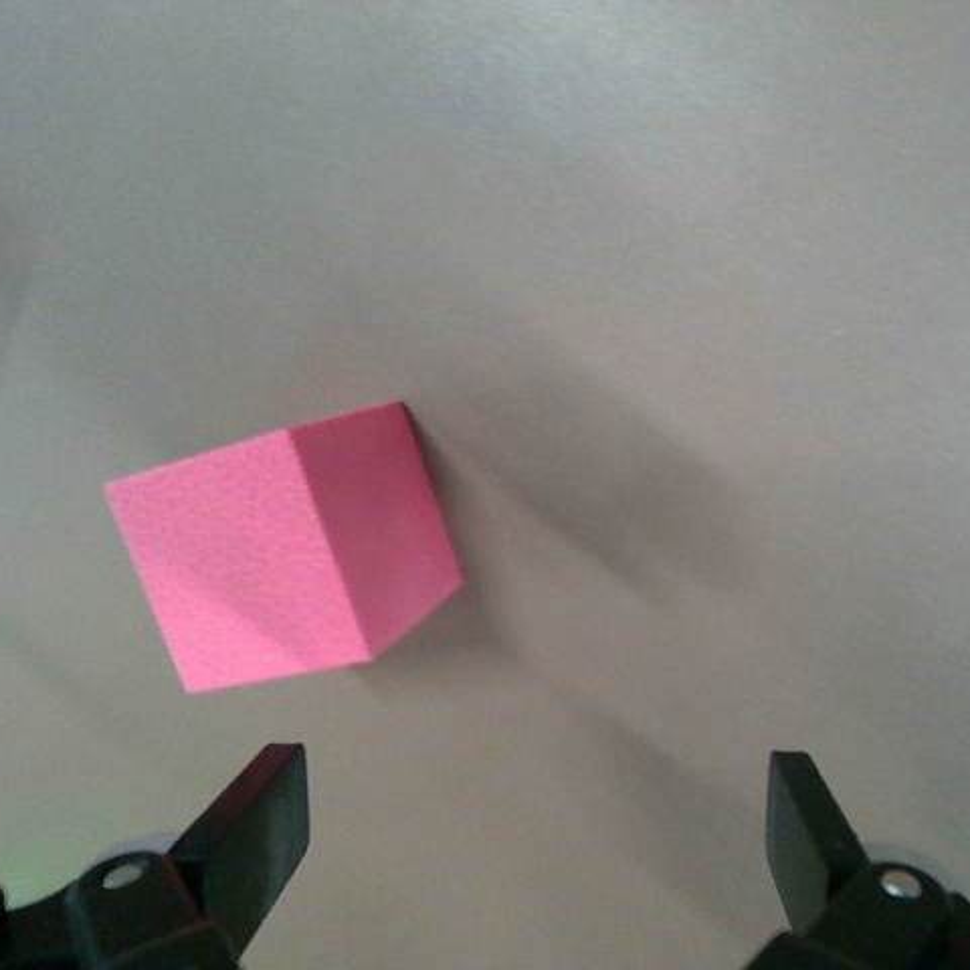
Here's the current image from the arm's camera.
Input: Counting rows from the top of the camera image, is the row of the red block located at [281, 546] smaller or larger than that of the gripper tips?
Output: Smaller.
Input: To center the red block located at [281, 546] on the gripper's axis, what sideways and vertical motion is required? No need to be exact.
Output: 64mm left, then 47mm up.
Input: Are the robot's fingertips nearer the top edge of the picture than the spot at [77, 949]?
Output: Yes.
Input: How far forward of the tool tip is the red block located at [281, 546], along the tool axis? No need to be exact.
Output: Around 29mm.
